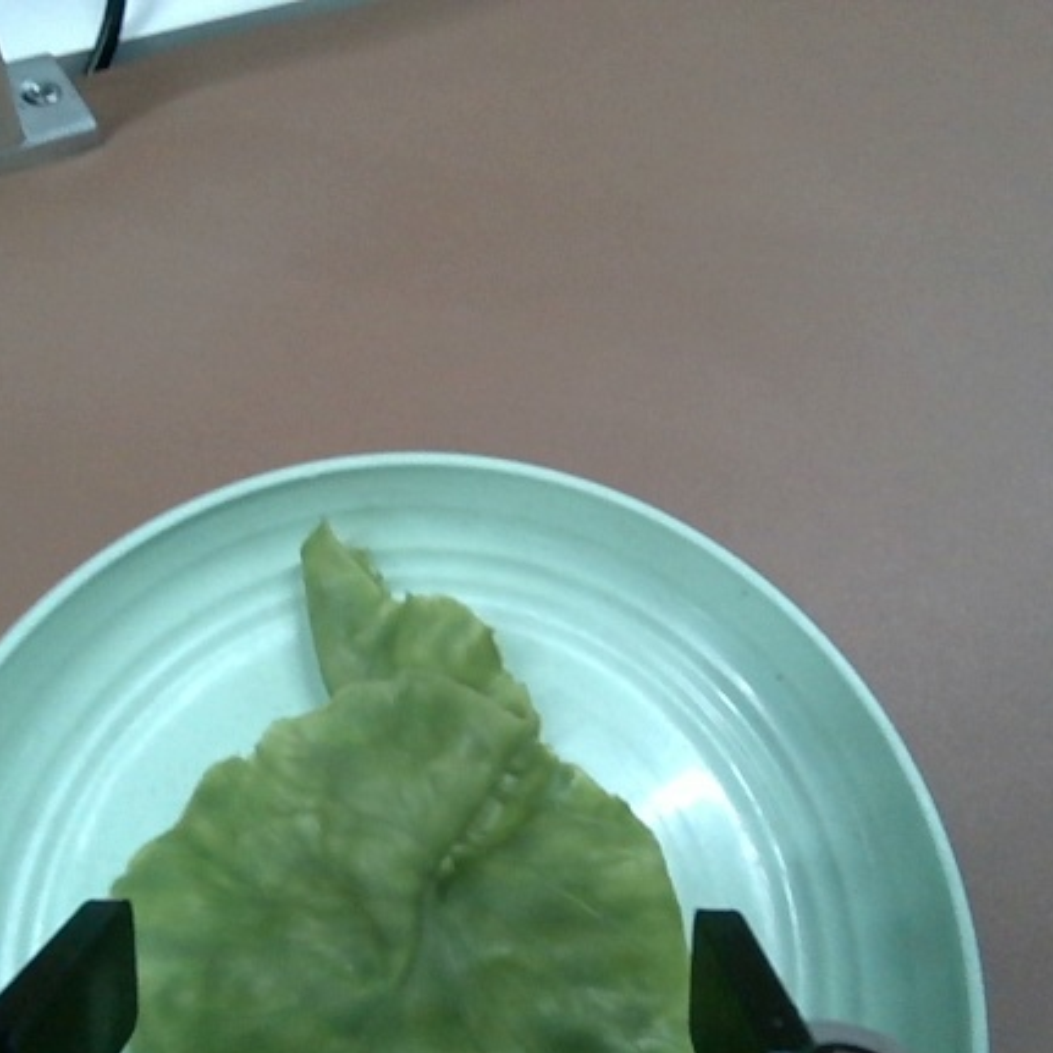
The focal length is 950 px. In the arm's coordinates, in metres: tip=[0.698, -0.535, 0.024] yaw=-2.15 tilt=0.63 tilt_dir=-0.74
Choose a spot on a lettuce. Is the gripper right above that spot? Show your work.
Lettuce: pixel (421, 929)
Where the gripper would land: (411, 967)
Offset right in the image ~ 0.002 m
Offset up in the image ~ 0.006 m
Image right, in the arm's axes = (cos(yaw), sin(yaw)) = (cos(-2.15), sin(-2.15)) = (-0.547, -0.837)
Image up, in the arm's axes = (-sin(yaw), cos(yaw)) = (0.837, -0.547)
Move = offset right * image right + offset up * image up = 0.002 * (-0.547, -0.837) + 0.006 * (0.837, -0.547) = (0.004, -0.005) m
Target = tip + move = (0.698, -0.535) + (0.004, -0.005) = (0.702, -0.540) m
Length of the move = sqrt(0.004**2 + (-0.005)**2) = 0.006 m
Lined up (within 0.02 m)? 0.006 < 0.02, so yes
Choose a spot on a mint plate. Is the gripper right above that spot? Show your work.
Mint plate: pixel (785, 663)
Where the gripper would land: (411, 967)
Offset right in the image ~ 0.079 m
Offset up in the image ~ 0.061 m
Image right, in the arm's axes = (cos(yaw), sin(yaw)) = (cos(-2.15), sin(-2.15)) = (-0.547, -0.837)
Image up, in the arm's axes = (-sin(yaw), cos(yaw)) = (0.837, -0.547)
Move = offset right * image right + offset up * image up = 0.079 * (-0.547, -0.837) + 0.061 * (0.837, -0.547) = (0.008, -0.099) m
Target = tip + move = (0.698, -0.535) + (0.008, -0.099) = (0.706, -0.634) m
Length of the move = sqrt(0.008**2 + (-0.099)**2) = 0.099 m
Lined up (within 0.02 m)? 0.099 >= 0.02, so no
